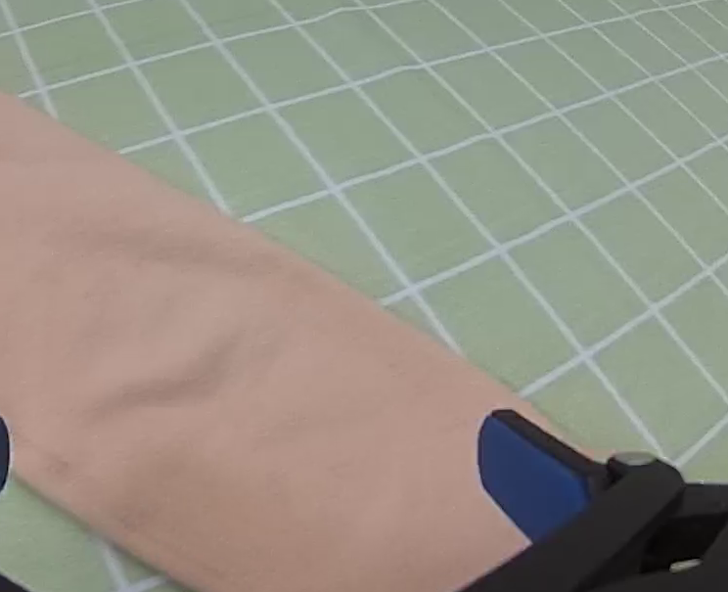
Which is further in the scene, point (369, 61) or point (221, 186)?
point (369, 61)

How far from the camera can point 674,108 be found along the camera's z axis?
313 mm

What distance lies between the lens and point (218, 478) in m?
0.175

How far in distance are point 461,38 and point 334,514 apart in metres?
0.223

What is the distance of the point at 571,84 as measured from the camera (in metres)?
0.307

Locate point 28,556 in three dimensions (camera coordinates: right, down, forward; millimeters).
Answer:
(-78, 65, 155)

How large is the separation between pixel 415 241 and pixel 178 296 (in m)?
0.078

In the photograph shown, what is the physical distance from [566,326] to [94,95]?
186mm

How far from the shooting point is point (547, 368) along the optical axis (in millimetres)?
216

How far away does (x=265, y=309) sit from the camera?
0.205 meters

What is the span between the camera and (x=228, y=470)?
17.7 centimetres

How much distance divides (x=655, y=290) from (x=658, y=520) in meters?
0.180

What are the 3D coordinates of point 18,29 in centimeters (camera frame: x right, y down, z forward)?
(-14.4, -11.2, 26.7)

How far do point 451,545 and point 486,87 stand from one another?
191 mm

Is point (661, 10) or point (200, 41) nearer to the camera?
point (200, 41)

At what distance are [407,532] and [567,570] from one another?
4.32 inches

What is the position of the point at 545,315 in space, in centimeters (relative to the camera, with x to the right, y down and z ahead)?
(5.8, 0.7, 22.8)

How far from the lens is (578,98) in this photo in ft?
0.987

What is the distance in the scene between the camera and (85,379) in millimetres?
185

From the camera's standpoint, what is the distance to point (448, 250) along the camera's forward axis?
237 millimetres

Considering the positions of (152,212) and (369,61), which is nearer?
(152,212)

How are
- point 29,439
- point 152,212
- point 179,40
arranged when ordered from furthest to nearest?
point 179,40 > point 152,212 > point 29,439

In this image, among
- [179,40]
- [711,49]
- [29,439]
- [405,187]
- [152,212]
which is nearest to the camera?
[29,439]
